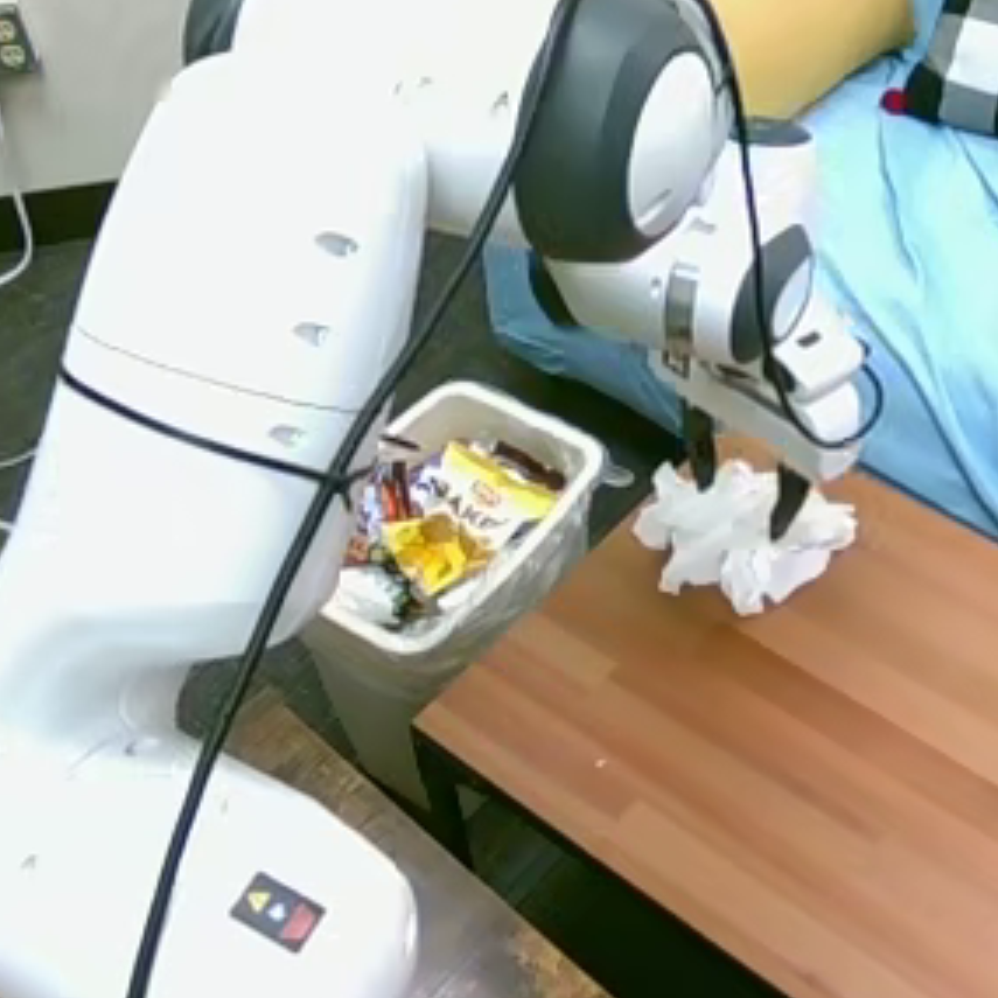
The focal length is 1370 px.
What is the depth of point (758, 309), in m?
0.874
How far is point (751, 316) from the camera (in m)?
0.875
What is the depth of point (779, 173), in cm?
90.5
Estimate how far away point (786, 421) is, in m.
1.028
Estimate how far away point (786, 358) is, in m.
0.979
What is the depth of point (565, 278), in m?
0.897
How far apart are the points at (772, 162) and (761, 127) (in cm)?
3.5
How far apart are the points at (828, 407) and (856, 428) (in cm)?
3.8
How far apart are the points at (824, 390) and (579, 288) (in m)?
0.202
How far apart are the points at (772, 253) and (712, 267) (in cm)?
3.9
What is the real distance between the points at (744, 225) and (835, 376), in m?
0.154
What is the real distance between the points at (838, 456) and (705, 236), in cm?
22.2
